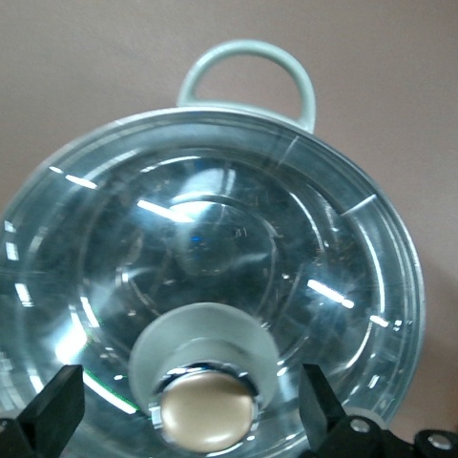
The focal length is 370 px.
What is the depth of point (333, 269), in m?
0.23
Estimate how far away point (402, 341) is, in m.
0.21
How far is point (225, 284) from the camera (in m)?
0.25
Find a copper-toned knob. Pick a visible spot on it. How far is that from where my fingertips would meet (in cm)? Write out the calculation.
Where the fingertips would meet: at (192, 372), depth: about 16.4 cm
Copper-toned knob: at (204, 413), depth: about 14.5 cm
Forward = object depth - fingertip depth = 14.5 - 16.4 = -1.9 cm
Right of the fingertips: about 0.6 cm
Down from the fingertips: about 0.9 cm
Distance = sqrt(forward^2 + right^2 + down^2) = sqrt((-1.9)^2 + 0.6^2 + 0.9^2) = 2.2 cm
